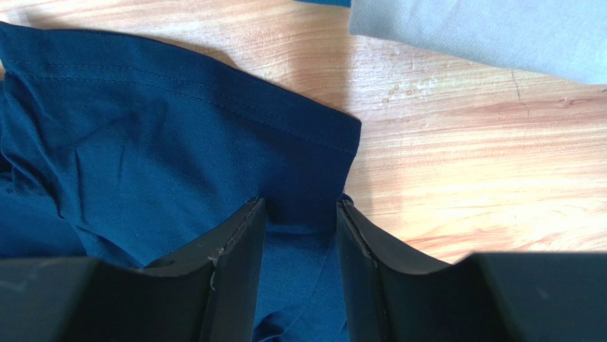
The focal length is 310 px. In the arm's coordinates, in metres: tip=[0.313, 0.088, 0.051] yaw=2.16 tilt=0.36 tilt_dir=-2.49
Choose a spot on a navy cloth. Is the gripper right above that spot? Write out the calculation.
Navy cloth: at (150, 137)
Where the gripper would land: (299, 182)
Error right in the picture ≈ -0.081 m
Error up in the picture ≈ 0.023 m
Picture right, in the arm's axes = (cos(yaw), sin(yaw)) = (cos(2.16), sin(2.16)) = (-0.556, 0.831)
Picture up, in the arm's axes = (-sin(yaw), cos(yaw)) = (-0.831, -0.556)
Move = error right · picture right + error up · picture up = -0.081 · (-0.556, 0.831) + 0.023 · (-0.831, -0.556) = (0.026, -0.080) m
Target = tip + move = (0.313, 0.088) + (0.026, -0.080) = (0.339, 0.008) m
Length of the move = √(0.026² + (-0.080)²) = 0.084 m
Lined up (within 0.02 m)? 0.084 ≥ 0.02, so no
